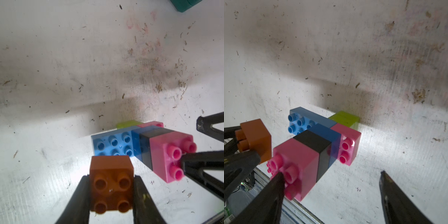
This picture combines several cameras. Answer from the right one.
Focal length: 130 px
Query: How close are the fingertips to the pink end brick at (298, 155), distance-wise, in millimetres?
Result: approximately 33 mm
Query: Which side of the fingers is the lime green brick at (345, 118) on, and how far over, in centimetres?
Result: right by 1.7 cm
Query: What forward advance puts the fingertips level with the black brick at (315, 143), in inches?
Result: approximately 1.1 in
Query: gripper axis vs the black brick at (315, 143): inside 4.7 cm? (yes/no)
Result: yes
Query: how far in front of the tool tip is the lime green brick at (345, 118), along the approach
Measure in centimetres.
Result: approximately 8.8 cm
